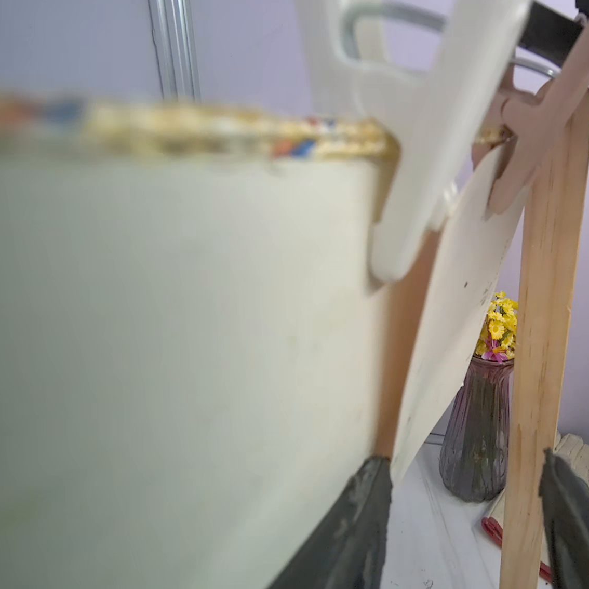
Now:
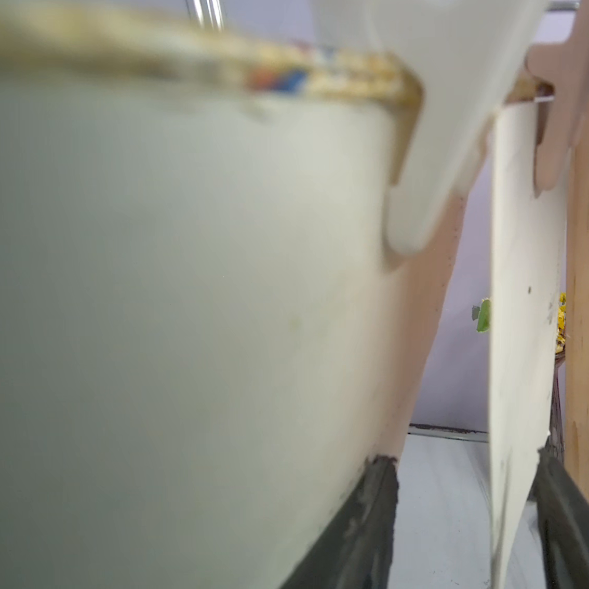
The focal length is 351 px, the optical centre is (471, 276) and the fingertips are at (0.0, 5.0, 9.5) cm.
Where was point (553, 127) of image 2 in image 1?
[514, 165]
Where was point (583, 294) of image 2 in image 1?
[533, 306]
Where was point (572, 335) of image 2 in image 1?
[521, 343]
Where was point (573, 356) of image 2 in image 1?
[520, 362]
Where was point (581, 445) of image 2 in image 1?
[524, 446]
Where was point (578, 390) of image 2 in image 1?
[523, 395]
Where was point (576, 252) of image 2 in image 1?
[529, 267]
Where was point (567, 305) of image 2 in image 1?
[519, 313]
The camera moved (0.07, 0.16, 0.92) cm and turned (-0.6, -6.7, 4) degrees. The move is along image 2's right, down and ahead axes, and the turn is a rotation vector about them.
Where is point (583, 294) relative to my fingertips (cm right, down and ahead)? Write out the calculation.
Match in image 1: (533, 306)
Lens distortion: small
Without the rotation = (533, 306) rotated by (0.6, 6.7, -4) degrees = (578, 297)
Shift in x = 578 - 583 = -5 px, too small to triangulate
Depth by eye ≈ 17.1 cm
Right of the camera = (x - centre x) × depth / focal length = (583 - 471) × 17.1 / 351 = 5.5 cm
Down from the camera = (y - centre y) × depth / focal length = (294 - 276) × 17.1 / 351 = 0.9 cm
Offset = (right, down, depth) - fingertips = (5.5, 0.9, 17.1) - (0.0, 5.0, 9.5) = (5.5, -4.1, 7.6) cm
Is that point where the fingertips would close? no
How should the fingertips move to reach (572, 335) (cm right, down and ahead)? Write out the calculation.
Match in image 1: (521, 343)
Lens distortion: small
Without the rotation = (521, 343) rotated by (0.6, 6.7, -4) degrees = (568, 336)
Shift in x = 568 - 572 = -4 px, too small to triangulate
Depth by eye ≈ 18.1 cm
Right of the camera ≈ 5.2 cm
Down from the camera ≈ 2.8 cm
Offset = (right, down, depth) - fingertips = (5.2, 2.8, 18.1) - (0.0, 5.0, 9.5) = (5.2, -2.2, 8.6) cm
Is that point where the fingertips would close? no
